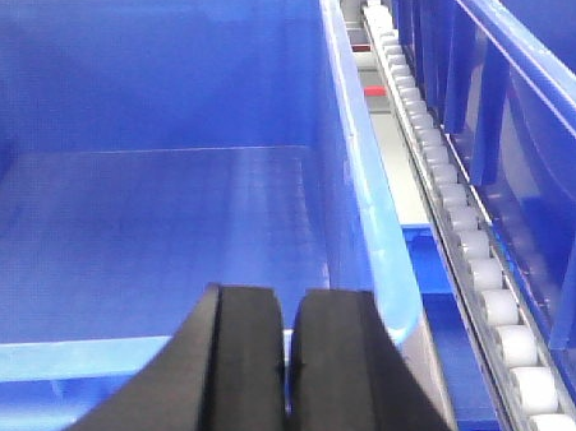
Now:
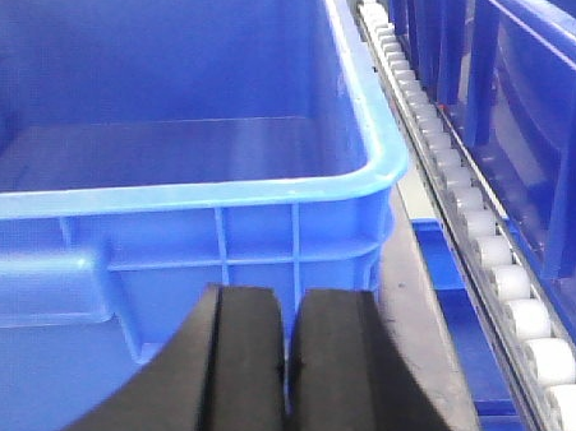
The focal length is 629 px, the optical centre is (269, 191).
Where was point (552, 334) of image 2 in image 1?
[559, 409]
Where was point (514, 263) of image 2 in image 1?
[520, 322]
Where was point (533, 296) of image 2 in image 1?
[540, 363]
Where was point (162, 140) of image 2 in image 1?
[162, 172]
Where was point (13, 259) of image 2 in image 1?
[2, 408]
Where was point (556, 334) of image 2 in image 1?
[563, 409]
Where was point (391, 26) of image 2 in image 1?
[396, 34]
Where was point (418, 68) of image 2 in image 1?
[423, 85]
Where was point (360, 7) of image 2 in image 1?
[364, 8]
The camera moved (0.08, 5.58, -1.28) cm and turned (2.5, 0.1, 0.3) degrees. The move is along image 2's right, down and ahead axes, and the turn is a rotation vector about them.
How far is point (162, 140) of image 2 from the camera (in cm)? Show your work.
Match in image 1: (162, 172)
Lens distortion: small
With the camera's turn undone = (162, 172) rotated by (-2.5, -0.1, -0.3) degrees = (161, 200)
Shift in y = 200 - 140 = 60 px
Pixels from centre = 200 - 191 = 9 px
Depth = (focal length * move down - pixels from centre * move ahead) / shift = (629 * 5.58 - 9 * (-1.28)) / 60 = (3509.82 - (-11.52)) / 60 = 3521.34 / 60 = 58.7 cm
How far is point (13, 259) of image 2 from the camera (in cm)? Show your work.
Match in image 1: (2, 408)
Lens distortion: small
With the camera's turn undone = (2, 408) rotated by (-2.5, -0.1, -0.3) degrees = (-2, 441)
Shift in y = 441 - 259 = 182 px
Pixels from centre = 441 - 191 = 250 px
Depth = (focal length * move down - pixels from centre * move ahead) / shift = (629 * 5.58 - 250 * (-1.28)) / 182 = (3509.82 - (-320)) / 182 = 3829.82 / 182 = 21.0 cm
